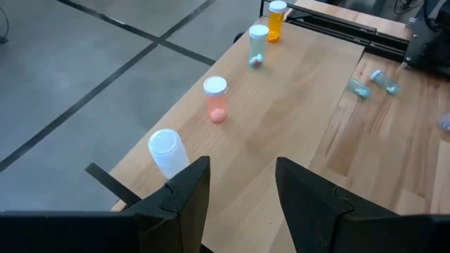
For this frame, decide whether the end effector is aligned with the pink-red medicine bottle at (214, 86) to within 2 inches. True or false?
true
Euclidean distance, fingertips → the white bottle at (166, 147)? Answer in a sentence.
The white bottle at (166, 147) is 5.0 inches away.
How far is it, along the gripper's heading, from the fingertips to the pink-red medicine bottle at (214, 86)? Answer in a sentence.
I'd say 6.2 inches.
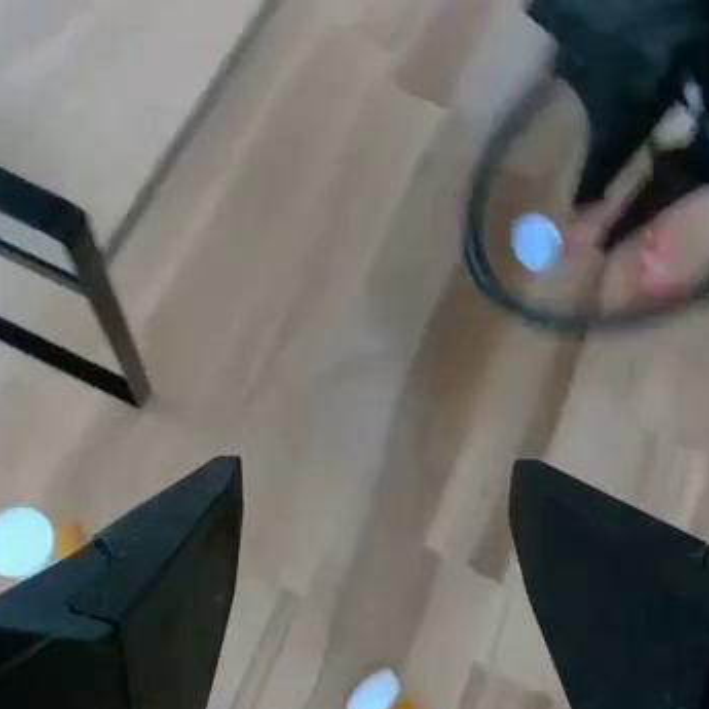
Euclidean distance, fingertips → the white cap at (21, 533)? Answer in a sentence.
The white cap at (21, 533) is 10.2 inches away.
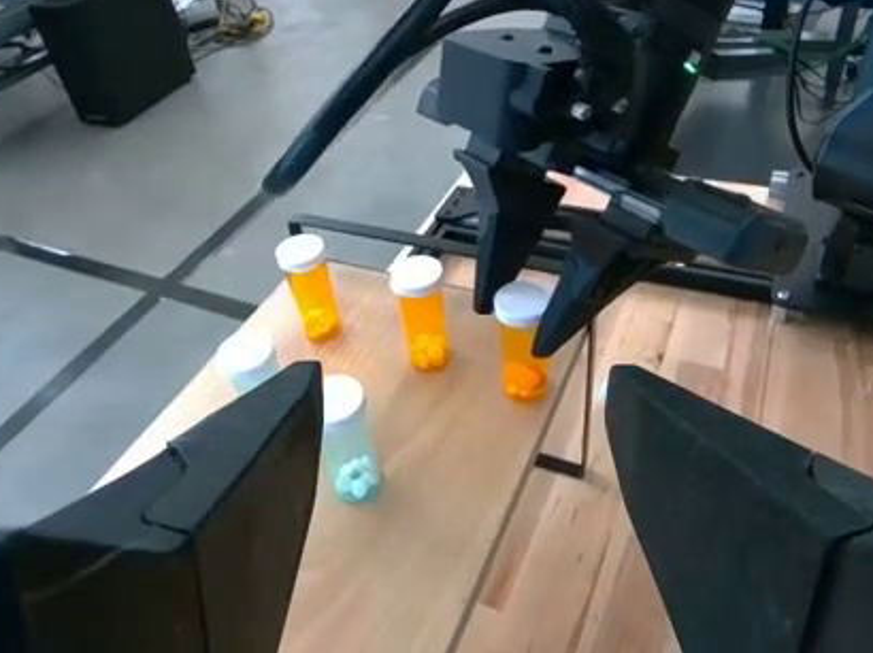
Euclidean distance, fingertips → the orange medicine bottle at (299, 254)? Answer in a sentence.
The orange medicine bottle at (299, 254) is 10.8 inches away.
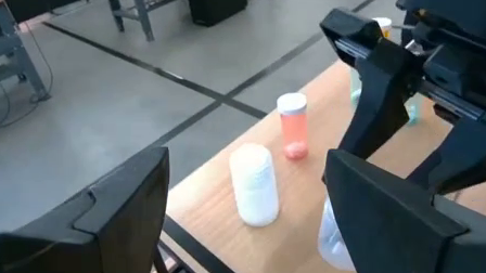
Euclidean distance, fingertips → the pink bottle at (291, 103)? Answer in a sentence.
The pink bottle at (291, 103) is 8.1 inches away.
